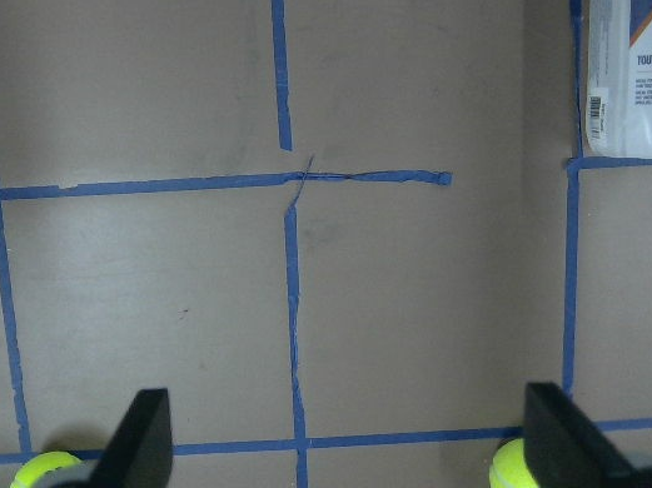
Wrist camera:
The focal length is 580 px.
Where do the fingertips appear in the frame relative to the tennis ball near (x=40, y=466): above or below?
above
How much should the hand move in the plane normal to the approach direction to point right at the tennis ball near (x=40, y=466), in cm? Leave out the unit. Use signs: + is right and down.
[-22.9, 20.3]
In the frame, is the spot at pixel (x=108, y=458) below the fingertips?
yes
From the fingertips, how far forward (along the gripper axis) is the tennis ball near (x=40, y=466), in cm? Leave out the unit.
29.6
